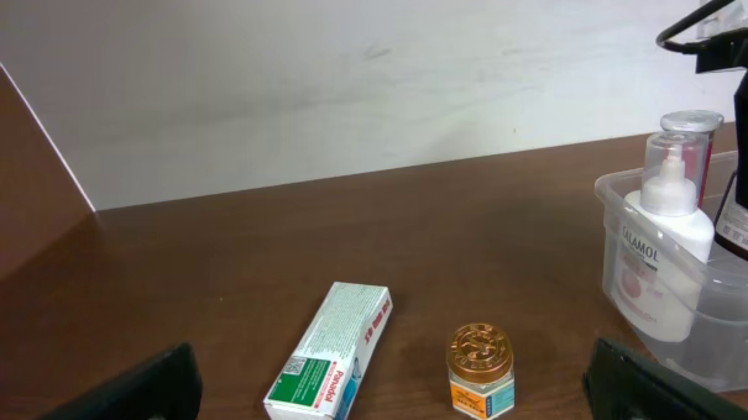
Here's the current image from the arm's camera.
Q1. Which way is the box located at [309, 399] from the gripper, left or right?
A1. The answer is left.

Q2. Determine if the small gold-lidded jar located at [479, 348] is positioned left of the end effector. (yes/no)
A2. no

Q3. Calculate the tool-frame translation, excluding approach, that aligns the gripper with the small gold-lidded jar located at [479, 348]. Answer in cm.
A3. It's 4.9 centimetres right and 10.3 centimetres down in the gripper's frame.

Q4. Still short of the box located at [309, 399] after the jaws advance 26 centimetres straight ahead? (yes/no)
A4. no

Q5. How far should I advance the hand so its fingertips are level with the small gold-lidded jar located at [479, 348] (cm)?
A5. About 11.1 centimetres.

